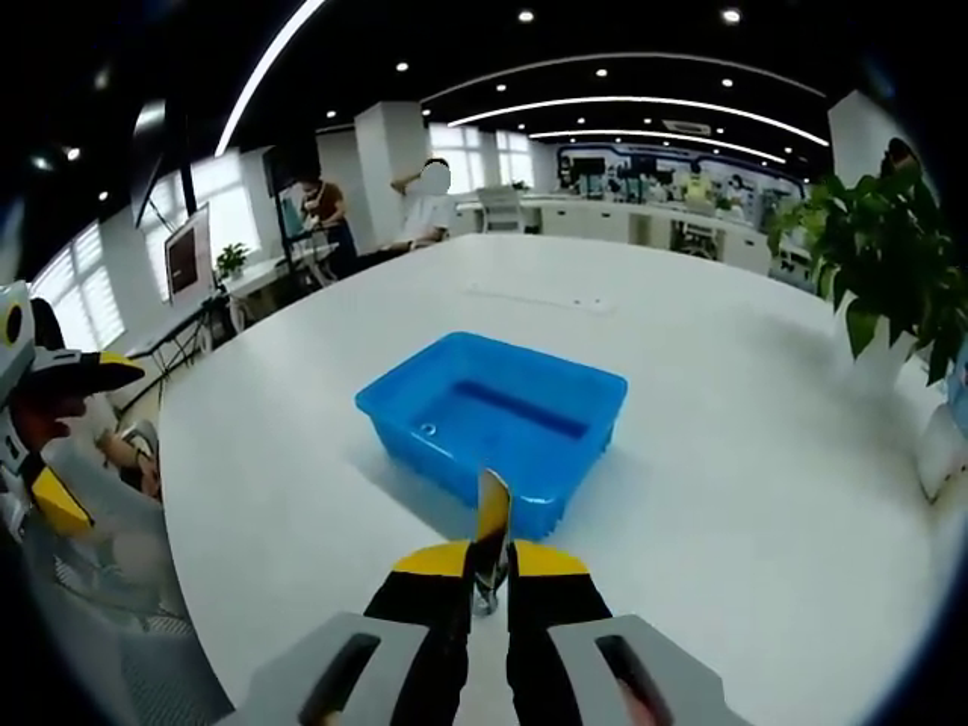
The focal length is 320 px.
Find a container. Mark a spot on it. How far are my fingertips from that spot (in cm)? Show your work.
Where the fingertips would meet: at (498, 529), depth ≈ 12.5 cm
Container: at (490, 413), depth ≈ 27.7 cm
Forward = object depth − fingertip depth = 27.7 − 12.5 = 15.2 cm
Right of the fingertips ≈ -0.2 cm
Down from the fingertips ≈ -3.6 cm
Distance = √(forward² + right² + down²) = √(15.2² + (-0.2)² + (-3.6)²) = 15.6 cm
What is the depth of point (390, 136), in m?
2.538
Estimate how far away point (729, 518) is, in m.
0.160
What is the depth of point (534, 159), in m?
4.903
